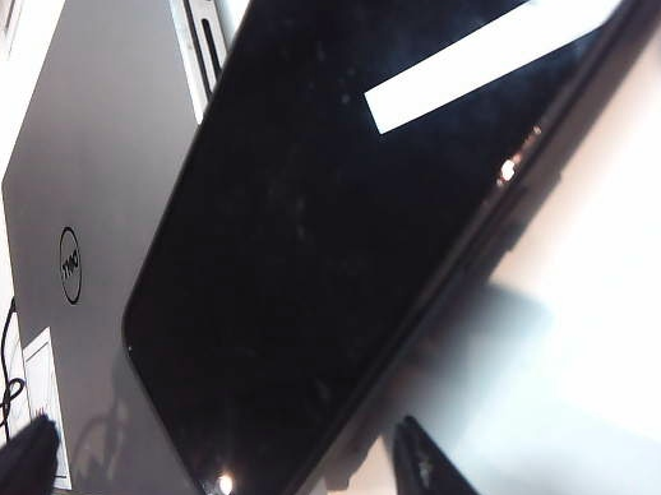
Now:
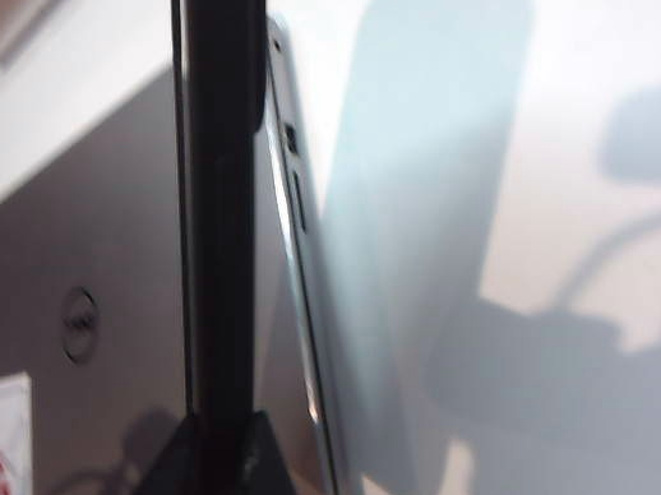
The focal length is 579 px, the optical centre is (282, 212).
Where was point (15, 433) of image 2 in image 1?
[49, 388]
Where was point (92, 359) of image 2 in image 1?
[82, 298]
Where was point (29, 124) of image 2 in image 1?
[31, 80]
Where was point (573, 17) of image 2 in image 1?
out of view
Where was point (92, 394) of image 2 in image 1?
[87, 335]
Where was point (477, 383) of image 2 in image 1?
hidden
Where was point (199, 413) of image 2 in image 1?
on the gripper
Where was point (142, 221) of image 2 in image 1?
[93, 136]
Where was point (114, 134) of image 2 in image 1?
[64, 52]
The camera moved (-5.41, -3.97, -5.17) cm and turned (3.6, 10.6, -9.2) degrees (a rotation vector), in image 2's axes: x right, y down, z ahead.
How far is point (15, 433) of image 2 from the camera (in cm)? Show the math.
Same point in image 1: (49, 388)
Lens distortion: small
With the camera's turn undone = (49, 388) rotated by (-3.6, -10.6, 9.2) degrees = (-126, 395)
Parallax in x = -126 - 15 = -141 px
Pixels from centre = -126 - 282 = -408 px
Depth = (focal length × move right - pixels from centre × move ahead) / parallax = (579 × (-5.41) - (-408) × (-5.17)) / (-141) = (-3132.39 - 2109.36) / (-141) = -5241.75 / (-141) = 37.2 cm
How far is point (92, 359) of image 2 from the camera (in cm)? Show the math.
Same point in image 1: (82, 298)
Lens distortion: small
With the camera's turn undone = (82, 298) rotated by (-3.6, -10.6, 9.2) degrees = (-66, 299)
Parallax in x = -66 - 92 = -158 px
Pixels from centre = -66 - 282 = -348 px
Depth = (focal length × move right - pixels from centre × move ahead) / parallax = (579 × (-5.41) - (-348) × (-5.17)) / (-158) = (-3132.39 - 1799.16) / (-158) = -4931.55 / (-158) = 31.2 cm
